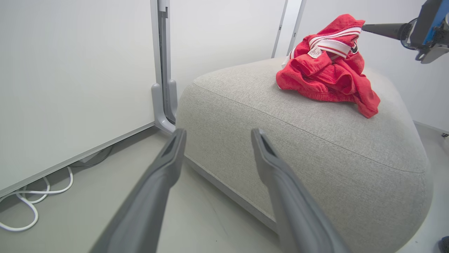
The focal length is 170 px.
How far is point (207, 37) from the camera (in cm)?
77.5
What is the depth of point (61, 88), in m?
0.422
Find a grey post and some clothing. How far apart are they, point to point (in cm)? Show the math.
Grey post: pixel (162, 70), depth ≈ 67.5 cm
Clothing: pixel (326, 73), depth ≈ 33.7 cm
Difference across the image ≈ 46.0 cm
Depth difference = 67.5 - 33.7 = 33.8 cm
Total distance = sqrt(difference across the image^2 + depth difference^2) = sqrt(46.0^2 + 33.8^2) = 57.1 cm
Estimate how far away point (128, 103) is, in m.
0.597
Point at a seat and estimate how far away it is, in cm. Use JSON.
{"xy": [298, 141], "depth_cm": 29.6}
